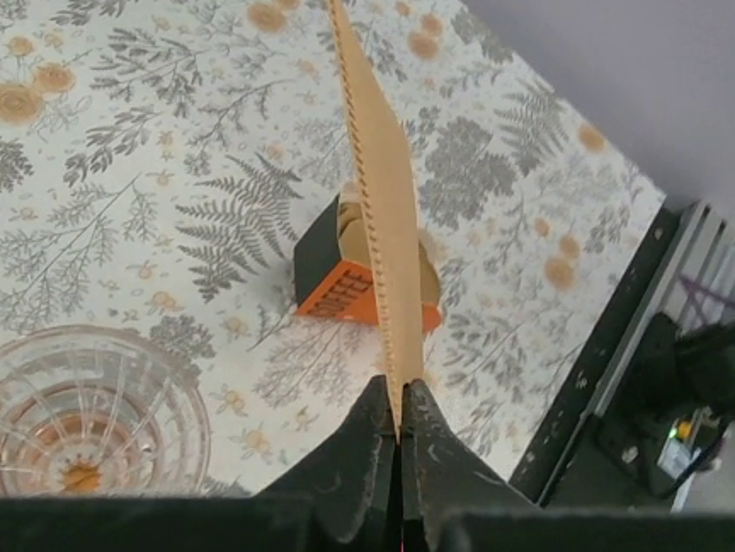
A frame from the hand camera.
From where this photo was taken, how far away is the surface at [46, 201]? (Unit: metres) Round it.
Looks like 0.53m.

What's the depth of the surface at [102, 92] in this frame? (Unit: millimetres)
I'd estimate 591mm.

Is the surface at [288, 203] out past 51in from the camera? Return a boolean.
False

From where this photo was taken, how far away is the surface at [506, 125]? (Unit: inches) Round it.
30in.

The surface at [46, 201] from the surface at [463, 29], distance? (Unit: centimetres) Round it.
Roughly 52cm.

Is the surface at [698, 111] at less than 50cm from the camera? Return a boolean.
False

